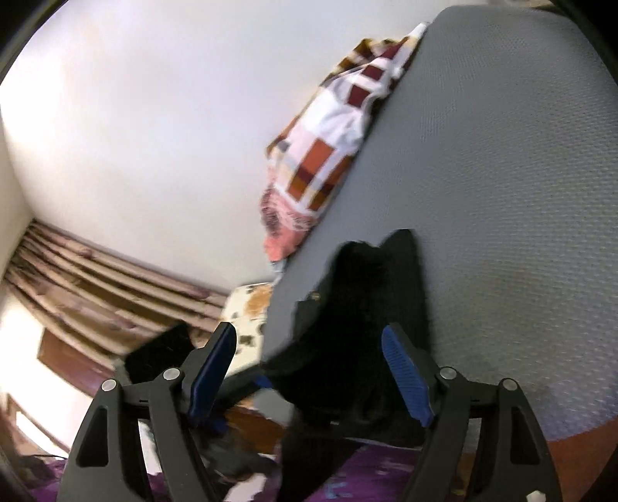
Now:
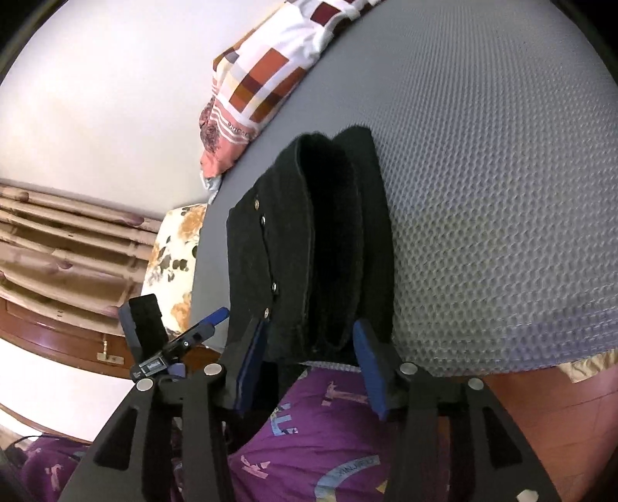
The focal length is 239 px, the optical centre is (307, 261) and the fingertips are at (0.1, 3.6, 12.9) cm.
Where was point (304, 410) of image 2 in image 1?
[359, 477]
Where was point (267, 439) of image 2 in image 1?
[320, 500]
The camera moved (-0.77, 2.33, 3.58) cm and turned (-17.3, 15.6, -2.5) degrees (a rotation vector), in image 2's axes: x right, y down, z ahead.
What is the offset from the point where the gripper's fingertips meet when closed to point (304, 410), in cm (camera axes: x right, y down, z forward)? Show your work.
Match in image 1: (359, 477)
Lens distortion: too large to triangulate
Depth ~ 19.3 cm
Right of the camera ~ -0.3 cm
Down from the camera ~ 14.0 cm
Offset = (right, down, depth) - fingertips = (-0.3, 14.0, 19.3) - (0.1, 3.6, 12.9) = (-0.4, 10.4, 6.4) cm
Between the fingers? no
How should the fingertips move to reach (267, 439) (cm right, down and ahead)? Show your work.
Match in image 1: (320, 500)
Lens distortion: too large to triangulate
Depth ~ 19.3 cm
Right of the camera ~ -4.1 cm
Down from the camera ~ 18.3 cm
Offset = (right, down, depth) - fingertips = (-4.1, 18.3, 19.3) - (0.1, 3.6, 12.9) = (-4.2, 14.7, 6.4) cm
Between the fingers? no
